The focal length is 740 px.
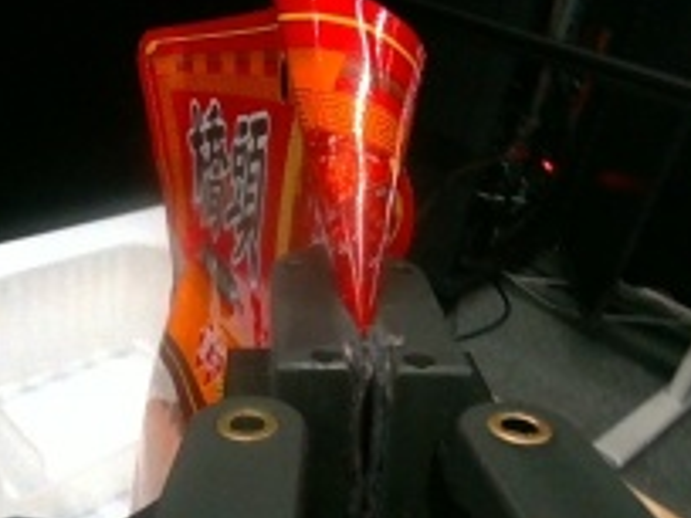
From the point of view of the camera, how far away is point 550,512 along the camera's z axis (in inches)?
2.43

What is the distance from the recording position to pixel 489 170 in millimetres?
1866

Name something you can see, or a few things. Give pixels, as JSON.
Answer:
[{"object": "clear plastic tray", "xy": [8, 363]}]

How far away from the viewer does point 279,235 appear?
0.125 metres

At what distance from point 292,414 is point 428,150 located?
5.484ft

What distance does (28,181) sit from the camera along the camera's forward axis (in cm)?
139.6

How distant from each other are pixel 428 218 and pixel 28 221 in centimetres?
89.3

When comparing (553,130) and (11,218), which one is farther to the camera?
(553,130)

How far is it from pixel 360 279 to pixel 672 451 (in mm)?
1716

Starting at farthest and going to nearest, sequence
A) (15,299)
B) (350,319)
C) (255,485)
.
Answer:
(15,299) > (350,319) > (255,485)

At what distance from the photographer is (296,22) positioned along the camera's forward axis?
10.0 cm

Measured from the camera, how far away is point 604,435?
5.275 ft

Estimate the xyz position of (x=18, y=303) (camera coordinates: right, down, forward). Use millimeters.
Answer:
(-224, 30, 482)

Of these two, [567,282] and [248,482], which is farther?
[567,282]

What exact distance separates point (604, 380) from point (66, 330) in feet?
5.016

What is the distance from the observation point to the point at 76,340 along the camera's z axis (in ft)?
1.743

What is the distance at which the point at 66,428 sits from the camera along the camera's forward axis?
48.3cm

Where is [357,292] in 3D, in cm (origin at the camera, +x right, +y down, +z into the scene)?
(0.1, 0.4, 9.3)
